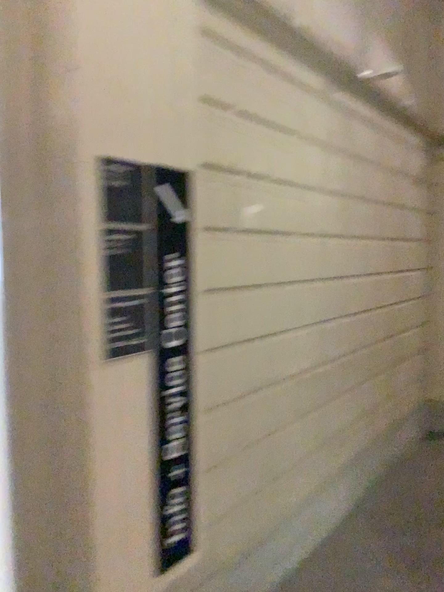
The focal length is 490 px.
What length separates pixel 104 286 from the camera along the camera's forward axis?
1.57 m

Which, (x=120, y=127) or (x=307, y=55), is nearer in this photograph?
(x=120, y=127)

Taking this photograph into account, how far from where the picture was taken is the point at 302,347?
295 centimetres

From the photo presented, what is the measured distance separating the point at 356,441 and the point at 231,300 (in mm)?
2001

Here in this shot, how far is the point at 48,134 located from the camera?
153 cm

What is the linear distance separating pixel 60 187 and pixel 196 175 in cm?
59

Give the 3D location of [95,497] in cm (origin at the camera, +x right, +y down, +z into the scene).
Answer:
(-41, 65, 158)

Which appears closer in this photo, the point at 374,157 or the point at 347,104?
the point at 347,104

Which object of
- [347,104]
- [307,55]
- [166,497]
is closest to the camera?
[166,497]

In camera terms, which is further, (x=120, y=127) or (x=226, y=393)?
(x=226, y=393)

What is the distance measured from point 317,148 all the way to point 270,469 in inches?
74.7

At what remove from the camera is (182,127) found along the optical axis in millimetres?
1812

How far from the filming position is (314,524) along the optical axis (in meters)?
3.19

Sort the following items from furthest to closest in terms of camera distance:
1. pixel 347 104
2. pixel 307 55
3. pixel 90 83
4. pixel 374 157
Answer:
pixel 374 157
pixel 347 104
pixel 307 55
pixel 90 83

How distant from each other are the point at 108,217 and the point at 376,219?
2.70 m

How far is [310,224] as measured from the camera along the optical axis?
294 centimetres

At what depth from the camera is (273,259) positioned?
2.63 metres

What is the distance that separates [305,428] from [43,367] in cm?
189

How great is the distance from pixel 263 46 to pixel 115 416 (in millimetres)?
1929

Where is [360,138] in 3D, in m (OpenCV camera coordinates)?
(0.97, -1.09, 3.45)

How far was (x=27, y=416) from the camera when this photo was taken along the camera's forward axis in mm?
1574

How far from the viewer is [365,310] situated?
12.1 ft

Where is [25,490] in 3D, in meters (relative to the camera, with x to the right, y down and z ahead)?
(-0.62, 0.61, 1.55)
